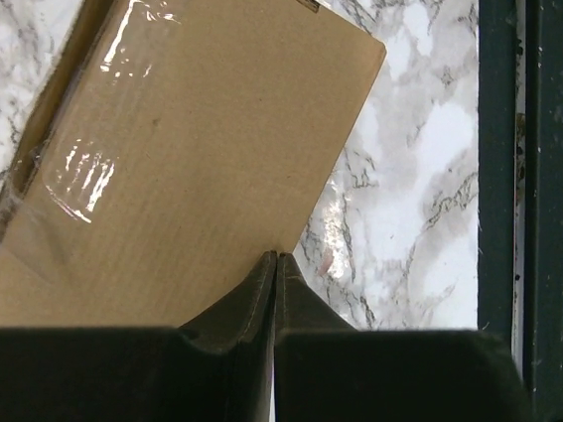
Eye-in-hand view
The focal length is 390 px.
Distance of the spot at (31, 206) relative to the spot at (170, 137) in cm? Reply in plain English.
Going straight from the spot at (170, 137) to the spot at (31, 206) covers 5.4 cm.

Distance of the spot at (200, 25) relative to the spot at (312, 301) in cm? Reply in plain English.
Going straight from the spot at (312, 301) to the spot at (200, 25) covers 10.4 cm.

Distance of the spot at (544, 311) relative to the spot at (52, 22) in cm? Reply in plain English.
Going straight from the spot at (52, 22) to the spot at (544, 311) covers 30.9 cm.

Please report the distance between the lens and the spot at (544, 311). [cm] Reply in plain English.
The camera is separated from the spot at (544, 311) by 23.2 cm.

